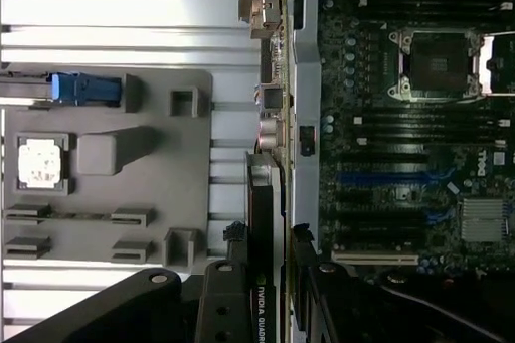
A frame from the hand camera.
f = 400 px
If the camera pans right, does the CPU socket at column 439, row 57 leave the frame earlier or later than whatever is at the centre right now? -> later
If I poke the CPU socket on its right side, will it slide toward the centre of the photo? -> yes
